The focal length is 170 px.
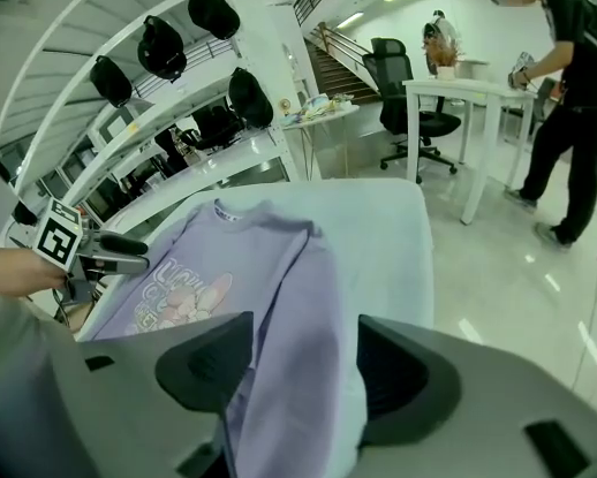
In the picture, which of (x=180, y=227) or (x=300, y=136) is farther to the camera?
(x=300, y=136)

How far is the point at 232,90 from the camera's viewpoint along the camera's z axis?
51.8cm

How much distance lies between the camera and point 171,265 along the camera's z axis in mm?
272

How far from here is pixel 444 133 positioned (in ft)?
2.894

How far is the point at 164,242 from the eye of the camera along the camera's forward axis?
1.064 ft

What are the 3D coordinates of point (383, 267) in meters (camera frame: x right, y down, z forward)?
(0.082, 0.028, 0.158)

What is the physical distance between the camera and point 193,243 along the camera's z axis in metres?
0.296

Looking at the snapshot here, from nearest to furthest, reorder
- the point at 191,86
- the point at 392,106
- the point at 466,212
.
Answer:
the point at 191,86 < the point at 466,212 < the point at 392,106

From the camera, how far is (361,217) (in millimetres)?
213

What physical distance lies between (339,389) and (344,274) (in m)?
0.100

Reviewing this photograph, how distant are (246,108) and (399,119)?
1093 millimetres

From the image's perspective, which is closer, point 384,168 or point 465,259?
point 465,259

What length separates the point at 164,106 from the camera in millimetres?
513

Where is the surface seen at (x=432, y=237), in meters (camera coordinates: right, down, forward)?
(0.748, -0.001, 0.824)

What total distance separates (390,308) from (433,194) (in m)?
1.328

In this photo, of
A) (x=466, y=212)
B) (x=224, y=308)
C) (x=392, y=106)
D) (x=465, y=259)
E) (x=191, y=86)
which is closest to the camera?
(x=224, y=308)

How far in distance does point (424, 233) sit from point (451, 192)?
1.306 meters

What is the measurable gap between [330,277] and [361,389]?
0.330ft

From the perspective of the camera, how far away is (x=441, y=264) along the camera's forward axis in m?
0.709

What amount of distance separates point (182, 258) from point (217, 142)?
1776 millimetres

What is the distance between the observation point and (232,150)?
107.0 centimetres

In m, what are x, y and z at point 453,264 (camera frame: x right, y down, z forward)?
(0.765, 0.133, 0.683)

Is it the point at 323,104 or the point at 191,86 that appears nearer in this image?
the point at 191,86
